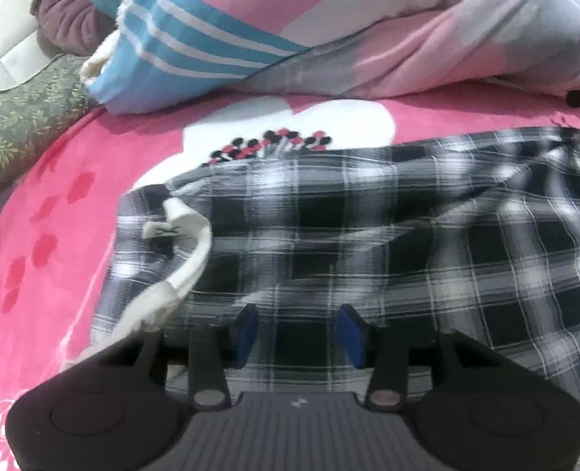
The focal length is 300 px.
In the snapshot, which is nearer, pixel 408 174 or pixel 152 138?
pixel 408 174

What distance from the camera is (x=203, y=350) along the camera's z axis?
80mm

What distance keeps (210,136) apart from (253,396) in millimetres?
257

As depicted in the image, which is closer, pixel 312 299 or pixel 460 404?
pixel 460 404

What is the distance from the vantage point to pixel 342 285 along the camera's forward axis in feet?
0.561

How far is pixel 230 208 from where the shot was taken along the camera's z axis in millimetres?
195

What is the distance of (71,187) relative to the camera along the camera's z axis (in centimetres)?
28.6

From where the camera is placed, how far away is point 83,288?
0.206 meters

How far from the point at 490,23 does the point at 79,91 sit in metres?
0.542

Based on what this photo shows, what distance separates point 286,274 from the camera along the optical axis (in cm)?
18.0

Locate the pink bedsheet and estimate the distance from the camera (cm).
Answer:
[56,224], 25.8 cm

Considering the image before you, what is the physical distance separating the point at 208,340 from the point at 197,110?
0.284m

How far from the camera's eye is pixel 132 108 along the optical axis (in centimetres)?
29.7

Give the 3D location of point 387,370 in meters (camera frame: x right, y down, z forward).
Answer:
(0.025, 0.035, 0.069)

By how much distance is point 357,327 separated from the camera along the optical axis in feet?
0.338

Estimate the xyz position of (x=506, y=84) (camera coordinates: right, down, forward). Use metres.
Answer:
(0.251, -0.177, 0.247)

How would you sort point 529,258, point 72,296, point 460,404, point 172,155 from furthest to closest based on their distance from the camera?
point 172,155 → point 72,296 → point 529,258 → point 460,404
